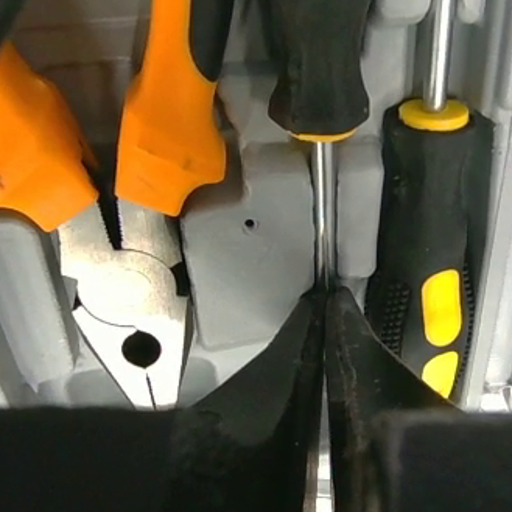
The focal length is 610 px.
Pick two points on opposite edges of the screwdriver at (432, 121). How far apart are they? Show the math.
Physical size ≈ 2.0 cm
Edge pixels: (385, 117), (489, 127)
Size in pixels = sqrt((489 - 385)^2 + (127 - 117)^2) = 104 px
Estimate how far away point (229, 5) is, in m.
0.09
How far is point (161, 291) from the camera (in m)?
0.12
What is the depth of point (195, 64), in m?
0.10
